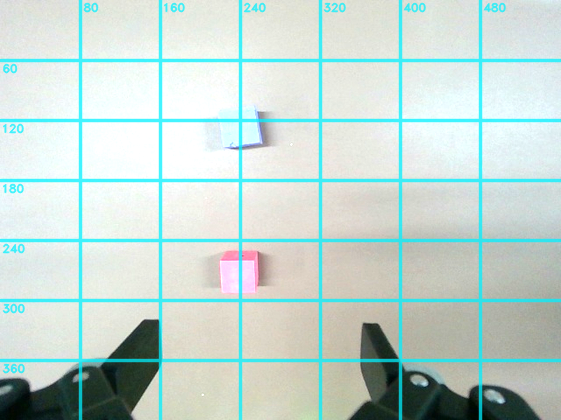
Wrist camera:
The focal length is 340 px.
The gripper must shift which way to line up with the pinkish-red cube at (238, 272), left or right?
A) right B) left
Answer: B)
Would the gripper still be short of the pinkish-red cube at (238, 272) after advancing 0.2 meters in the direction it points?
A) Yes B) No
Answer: A)
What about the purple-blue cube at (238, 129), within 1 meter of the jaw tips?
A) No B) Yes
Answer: B)
